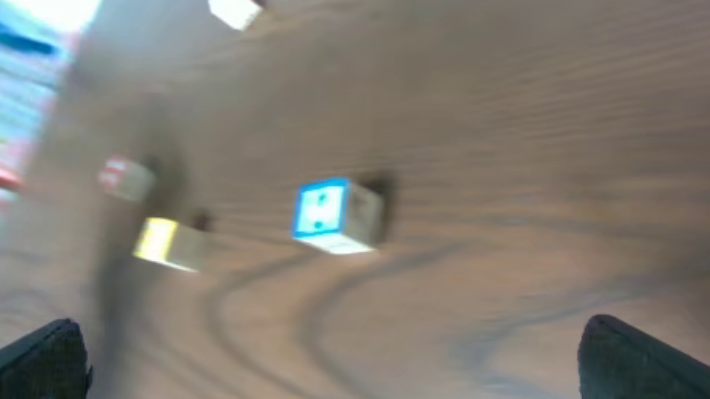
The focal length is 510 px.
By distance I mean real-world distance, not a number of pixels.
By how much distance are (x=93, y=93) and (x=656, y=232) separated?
0.735 meters

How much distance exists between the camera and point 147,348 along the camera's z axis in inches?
14.62

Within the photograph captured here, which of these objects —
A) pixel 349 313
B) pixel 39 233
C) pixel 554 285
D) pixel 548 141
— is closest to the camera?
pixel 554 285

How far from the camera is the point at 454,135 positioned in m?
0.257

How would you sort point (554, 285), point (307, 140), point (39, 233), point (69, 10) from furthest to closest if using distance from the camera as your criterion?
1. point (69, 10)
2. point (39, 233)
3. point (307, 140)
4. point (554, 285)

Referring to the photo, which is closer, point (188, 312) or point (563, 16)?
point (563, 16)

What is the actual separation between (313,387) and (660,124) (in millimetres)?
194

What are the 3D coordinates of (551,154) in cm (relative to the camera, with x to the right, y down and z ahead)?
(8.3, -2.0, 22.0)

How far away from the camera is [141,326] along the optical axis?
38.7 centimetres

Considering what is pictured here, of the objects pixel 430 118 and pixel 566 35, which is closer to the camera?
pixel 566 35

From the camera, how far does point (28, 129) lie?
0.978 m

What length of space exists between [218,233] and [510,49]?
9.06 inches

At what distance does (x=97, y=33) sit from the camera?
820mm

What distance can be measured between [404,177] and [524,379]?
0.113m

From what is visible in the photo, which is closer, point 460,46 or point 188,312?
point 460,46

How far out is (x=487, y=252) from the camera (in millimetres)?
223

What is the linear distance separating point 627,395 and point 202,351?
28.8 centimetres

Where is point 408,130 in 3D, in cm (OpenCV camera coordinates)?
(2.9, -3.8, 27.8)

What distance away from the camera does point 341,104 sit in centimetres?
32.4

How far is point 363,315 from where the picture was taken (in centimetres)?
25.4

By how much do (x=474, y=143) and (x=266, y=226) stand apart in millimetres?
149

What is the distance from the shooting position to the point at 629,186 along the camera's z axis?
0.195 meters

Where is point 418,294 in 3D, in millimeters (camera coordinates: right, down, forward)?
(29, 44, 238)
